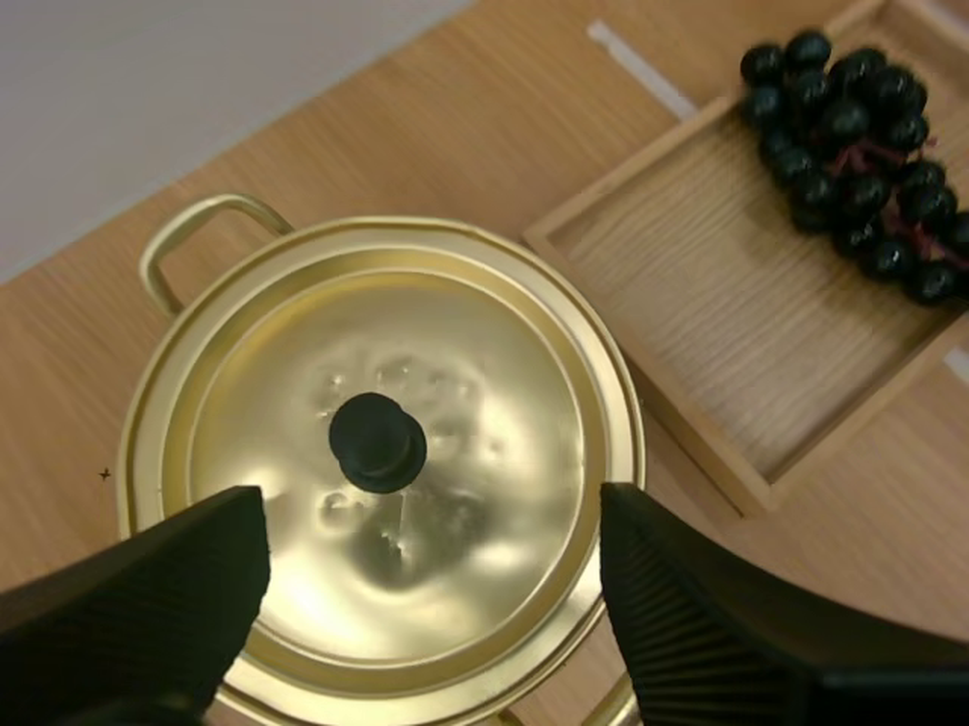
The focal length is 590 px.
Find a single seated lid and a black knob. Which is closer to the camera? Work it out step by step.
Single seated lid: at (454, 378), depth ~ 19.7 cm
Black knob: at (379, 442), depth ~ 16.5 cm
Comparison: 16.5 < 19.7
Answer: black knob
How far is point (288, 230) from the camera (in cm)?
21.8
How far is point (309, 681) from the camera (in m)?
0.172
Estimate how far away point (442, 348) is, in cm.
20.1
